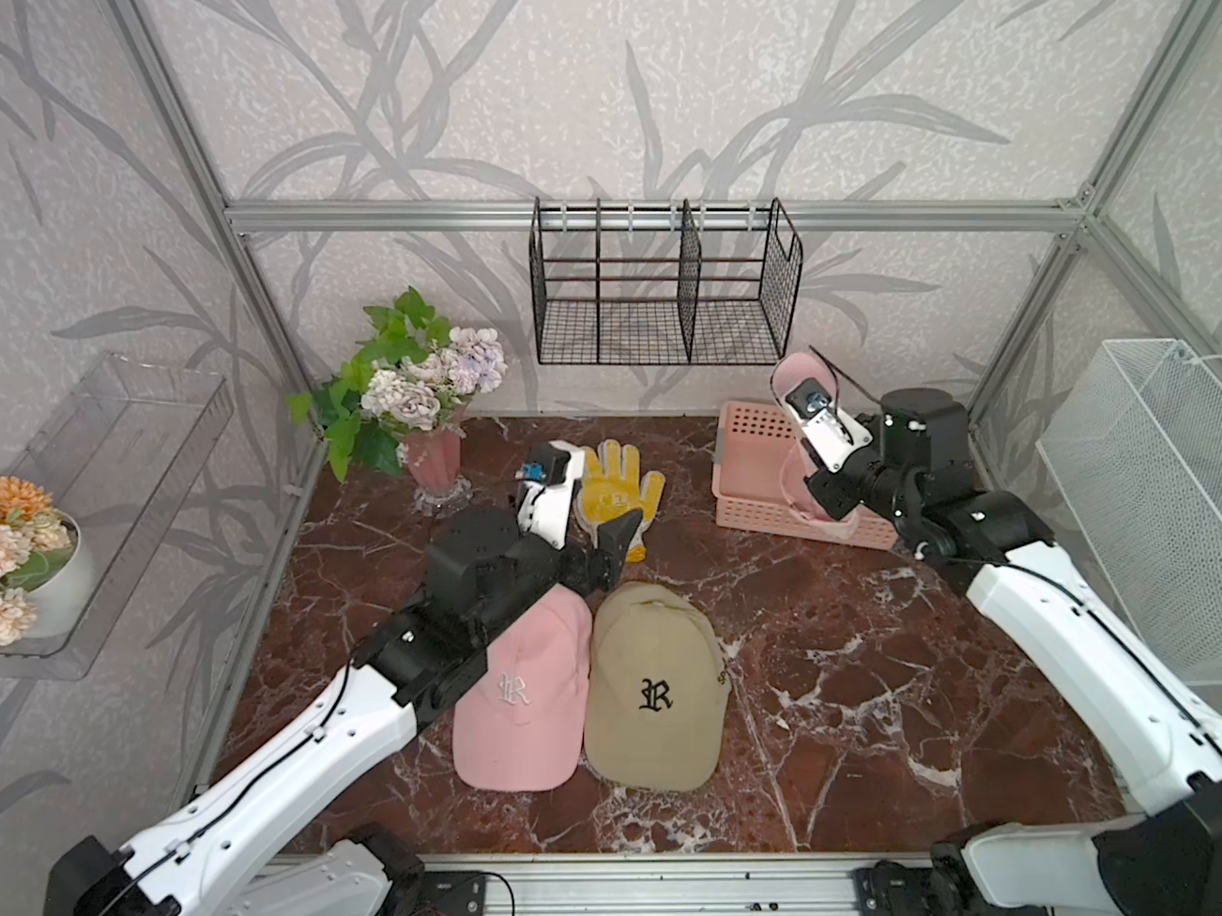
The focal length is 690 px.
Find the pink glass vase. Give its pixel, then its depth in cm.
(442, 491), 107.1 cm
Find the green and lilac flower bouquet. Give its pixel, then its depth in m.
(413, 373), 0.866 m
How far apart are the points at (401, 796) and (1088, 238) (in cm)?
116.7
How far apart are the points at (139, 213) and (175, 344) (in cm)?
16.0
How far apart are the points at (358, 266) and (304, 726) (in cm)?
76.6
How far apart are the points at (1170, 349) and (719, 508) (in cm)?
57.7
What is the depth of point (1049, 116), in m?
0.885
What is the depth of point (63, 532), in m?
0.578
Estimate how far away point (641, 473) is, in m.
1.142
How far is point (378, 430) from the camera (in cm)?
85.3
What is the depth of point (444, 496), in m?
1.082
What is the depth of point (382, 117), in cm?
87.8
